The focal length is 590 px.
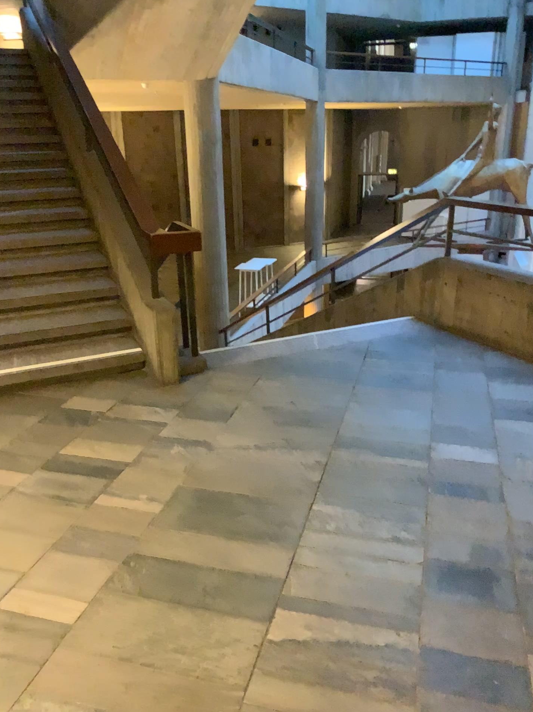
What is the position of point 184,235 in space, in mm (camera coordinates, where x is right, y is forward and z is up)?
(-485, 3523, 714)

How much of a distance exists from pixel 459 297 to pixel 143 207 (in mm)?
2359

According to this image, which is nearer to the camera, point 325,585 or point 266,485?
point 325,585

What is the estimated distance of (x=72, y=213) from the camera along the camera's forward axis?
190 inches

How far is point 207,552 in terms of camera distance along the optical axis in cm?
220

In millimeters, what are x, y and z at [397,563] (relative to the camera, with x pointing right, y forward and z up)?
(463, 2111, -732)

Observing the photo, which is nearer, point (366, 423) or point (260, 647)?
point (260, 647)

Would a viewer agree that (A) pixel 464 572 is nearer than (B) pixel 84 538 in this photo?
Yes

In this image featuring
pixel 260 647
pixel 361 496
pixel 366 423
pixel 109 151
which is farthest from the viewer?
pixel 109 151

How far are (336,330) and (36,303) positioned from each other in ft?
7.22

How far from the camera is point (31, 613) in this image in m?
1.93

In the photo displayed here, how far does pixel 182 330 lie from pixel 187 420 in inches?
32.2

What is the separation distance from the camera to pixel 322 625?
186cm

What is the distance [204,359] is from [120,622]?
2285 mm

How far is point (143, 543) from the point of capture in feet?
7.38

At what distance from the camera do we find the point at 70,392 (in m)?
3.58

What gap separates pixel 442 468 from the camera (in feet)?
8.83

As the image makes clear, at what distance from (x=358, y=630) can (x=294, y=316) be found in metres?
3.36

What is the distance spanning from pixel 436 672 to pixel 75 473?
68.8 inches

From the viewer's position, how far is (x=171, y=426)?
317 cm

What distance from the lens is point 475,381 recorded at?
3.58 metres

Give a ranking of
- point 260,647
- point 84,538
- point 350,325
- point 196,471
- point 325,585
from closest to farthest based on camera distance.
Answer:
point 260,647, point 325,585, point 84,538, point 196,471, point 350,325

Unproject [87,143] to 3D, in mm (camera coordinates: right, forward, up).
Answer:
(-1385, 4562, 1640)
